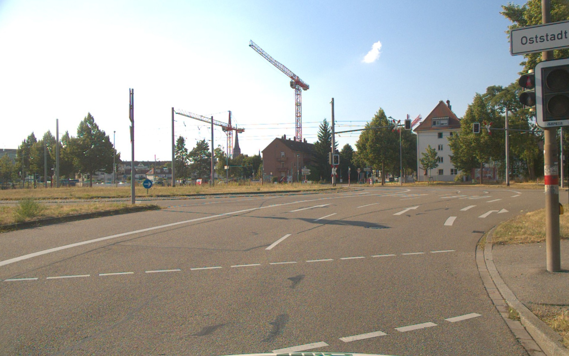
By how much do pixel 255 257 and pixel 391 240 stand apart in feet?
12.8

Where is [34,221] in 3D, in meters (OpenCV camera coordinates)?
(-7.68, 1.34, 14.42)

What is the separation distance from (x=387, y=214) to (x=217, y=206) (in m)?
8.45

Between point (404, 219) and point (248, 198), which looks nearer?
point (404, 219)

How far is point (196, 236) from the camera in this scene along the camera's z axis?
12.0 metres

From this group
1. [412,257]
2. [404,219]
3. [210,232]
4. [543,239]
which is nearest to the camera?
[412,257]

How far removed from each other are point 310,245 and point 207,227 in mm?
4633

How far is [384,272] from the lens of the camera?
7.63 metres

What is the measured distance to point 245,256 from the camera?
924 centimetres

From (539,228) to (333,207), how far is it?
10.5 m

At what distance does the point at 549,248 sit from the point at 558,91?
869cm

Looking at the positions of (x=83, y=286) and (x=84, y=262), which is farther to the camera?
(x=84, y=262)

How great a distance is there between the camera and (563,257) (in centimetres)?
865

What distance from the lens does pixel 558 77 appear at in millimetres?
16348

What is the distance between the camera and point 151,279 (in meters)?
7.09

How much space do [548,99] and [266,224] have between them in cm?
1098

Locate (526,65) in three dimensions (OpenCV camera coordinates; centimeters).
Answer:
(842, -371, 1696)

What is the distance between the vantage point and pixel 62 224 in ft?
48.8

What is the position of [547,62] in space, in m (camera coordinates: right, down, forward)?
(8.55, -3.53, 15.81)

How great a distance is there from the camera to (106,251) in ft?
32.0

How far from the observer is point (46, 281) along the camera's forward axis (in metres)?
6.93

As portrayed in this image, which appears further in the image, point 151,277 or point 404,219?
point 404,219

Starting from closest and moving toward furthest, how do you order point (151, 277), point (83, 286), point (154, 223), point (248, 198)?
point (83, 286)
point (151, 277)
point (154, 223)
point (248, 198)
